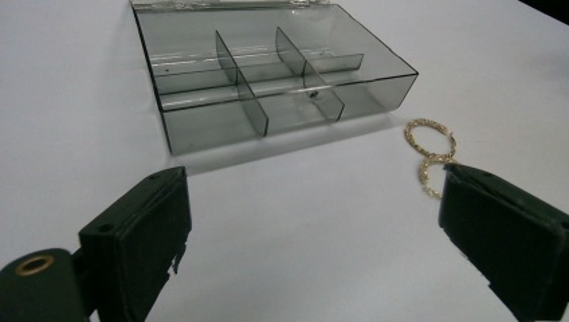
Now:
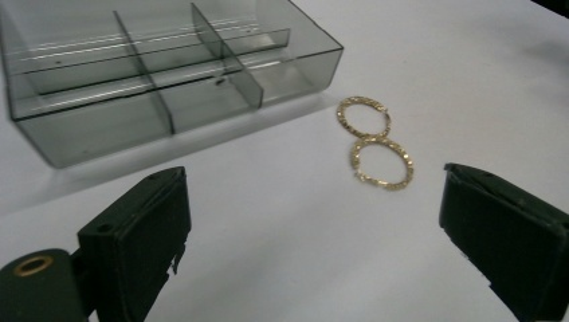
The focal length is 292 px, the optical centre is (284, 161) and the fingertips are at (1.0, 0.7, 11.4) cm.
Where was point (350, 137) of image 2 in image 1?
[418, 155]
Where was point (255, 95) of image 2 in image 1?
[334, 110]
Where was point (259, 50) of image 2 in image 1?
[332, 71]
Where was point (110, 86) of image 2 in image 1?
[208, 93]
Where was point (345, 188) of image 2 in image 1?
[412, 200]
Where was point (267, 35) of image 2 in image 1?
[341, 58]
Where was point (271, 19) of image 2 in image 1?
[345, 44]
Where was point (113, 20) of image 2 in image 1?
[214, 38]
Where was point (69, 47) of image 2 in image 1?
[174, 59]
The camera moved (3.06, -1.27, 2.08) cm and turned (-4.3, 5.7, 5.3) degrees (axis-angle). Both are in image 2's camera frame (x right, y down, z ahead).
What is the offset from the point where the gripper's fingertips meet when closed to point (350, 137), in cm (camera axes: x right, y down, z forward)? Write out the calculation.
Same point in image 1: (418, 155)
Lens distortion: small
With the camera's turn undone = (418, 155) rotated by (4.3, -5.7, -5.3) degrees = (383, 123)
Parallax in x = 383 - 350 = 33 px
Pixels from centre = 383 - 284 = 99 px
Depth = (focal length * move right - pixels from centre * move ahead) / parallax = (292 * 3.06 - 99 * 2.08) / 33 = (893.52 - 205.92) / 33 = 687.6 / 33 = 20.8 cm
Right of the camera = (x - centre x) * depth / focal length = (350 - 284) * 20.8 / 292 = 4.7 cm
Down from the camera = (y - centre y) * depth / focal length = (137 - 161) * 20.8 / 292 = -1.7 cm
Offset = (right, down, depth) - fingertips = (4.7, -1.7, 20.8) - (1.0, 0.7, 11.4) = (3.7, -2.4, 9.4) cm
Between the fingers? no
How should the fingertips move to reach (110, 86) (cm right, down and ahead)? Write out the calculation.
Same point in image 1: (208, 93)
Lens distortion: small
With the camera's turn undone = (208, 93) rotated by (4.3, -5.7, -5.3) degrees = (167, 76)
Parallax in x = 167 - 110 = 57 px
Pixels from centre = 167 - 284 = -117 px
Depth = (focal length * move right - pixels from centre * move ahead) / parallax = (292 * 3.06 - (-117) * 2.08) / 57 = (893.52 - (-243.36)) / 57 = 1136.88 / 57 = 19.9 cm
Right of the camera = (x - centre x) * depth / focal length = (110 - 284) * 19.9 / 292 = -11.9 cm
Down from the camera = (y - centre y) * depth / focal length = (86 - 161) * 19.9 / 292 = -5.1 cm
Offset = (right, down, depth) - fingertips = (-11.9, -5.1, 19.9) - (1.0, 0.7, 11.4) = (-12.9, -5.8, 8.5) cm
Between the fingers? no
